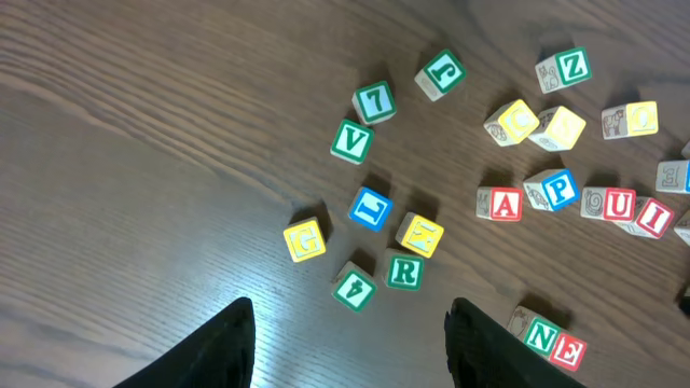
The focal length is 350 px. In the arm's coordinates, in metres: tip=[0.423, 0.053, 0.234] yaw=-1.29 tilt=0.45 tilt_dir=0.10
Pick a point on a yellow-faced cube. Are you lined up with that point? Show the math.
Yellow-faced cube: at (303, 235)
Going straight down, the gripper lands at: (323, 226)
Offset right in the image ~ -0.018 m
Offset up in the image ~ -0.004 m
Image right, in the arm's axes = (cos(yaw), sin(yaw)) = (cos(-1.29), sin(-1.29)) = (0.277, -0.961)
Image up, in the arm's axes = (-sin(yaw), cos(yaw)) = (0.961, 0.277)
Move = offset right * image right + offset up * image up = -0.018 * (0.277, -0.961) + (-0.004) * (0.961, 0.277) = (-0.009, 0.016) m
Target = tip + move = (0.423, 0.053) + (-0.009, 0.016) = (0.414, 0.069) m
Length of the move = sqrt((-0.009)**2 + 0.016**2) = 0.018 m
Lined up (within 0.02 m)? 0.018 < 0.02, so yes
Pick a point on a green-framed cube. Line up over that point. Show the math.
Green-framed cube: at (372, 98)
Going straight down, the gripper lands at: (323, 226)
Offset right in the image ~ 0.040 m
Offset up in the image ~ 0.114 m
Image right, in the arm's axes = (cos(yaw), sin(yaw)) = (cos(-1.29), sin(-1.29)) = (0.277, -0.961)
Image up, in the arm's axes = (-sin(yaw), cos(yaw)) = (0.961, 0.277)
Move = offset right * image right + offset up * image up = 0.040 * (0.277, -0.961) + 0.114 * (0.961, 0.277) = (0.121, -0.007) m
Target = tip + move = (0.423, 0.053) + (0.121, -0.007) = (0.544, 0.046) m
Length of the move = sqrt(0.121**2 + (-0.007)**2) = 0.121 m
Already lined up (within 0.02 m)? 0.121 >= 0.02, so no
